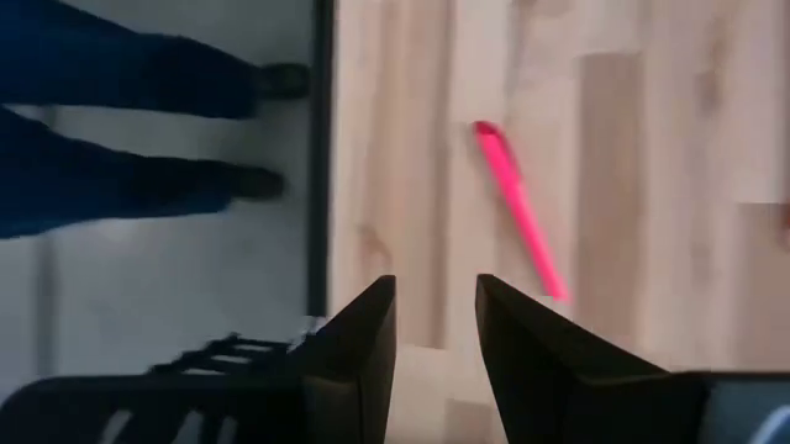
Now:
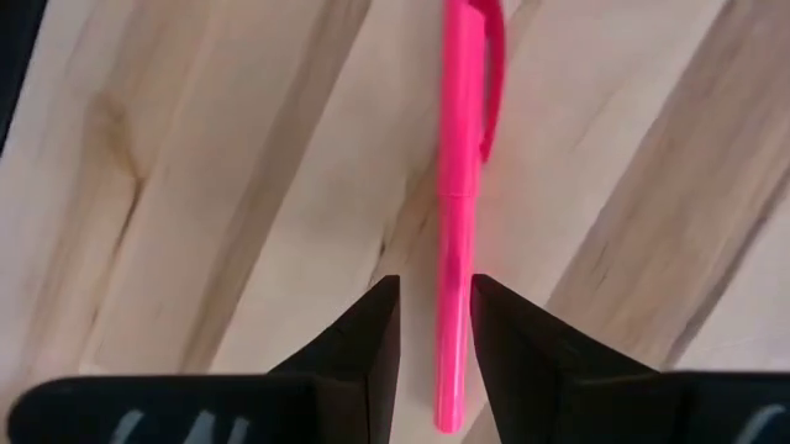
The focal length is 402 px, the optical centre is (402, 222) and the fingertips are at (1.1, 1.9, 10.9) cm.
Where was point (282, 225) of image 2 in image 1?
[465, 245]
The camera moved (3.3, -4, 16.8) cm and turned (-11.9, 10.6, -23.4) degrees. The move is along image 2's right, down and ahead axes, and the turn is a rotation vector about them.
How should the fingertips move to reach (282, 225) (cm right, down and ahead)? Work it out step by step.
Same point in image 1: (465, 245)
Lens distortion: small
With the camera's turn undone = (465, 245) rotated by (11.9, -10.6, 23.4) degrees = (395, 171)
Disparity in x = 395 - 282 = 113 px
Pixels from centre = 395 - 402 = -7 px
Depth = (focal length × move right - pixels from centre × move ahead) / disparity = (402 × 3.3 - (-7) × 16.8) / 113 = (1326.6 - (-117.6)) / 113 = 1444.2 / 113 = 12.8 cm
Right of the camera = (x - centre x) × depth / focal length = (282 - 402) × 12.8 / 402 = -3.8 cm
Down from the camera = (y - centre y) × depth / focal length = (225 - 222) × 12.8 / 402 = 0.1 cm
From the fingertips = (right, down, depth) - fingertips = (-3.8, 0.1, 12.8) - (1.1, 1.9, 10.9) = (-4.9, -1.8, 1.9) cm
Between the fingers? no
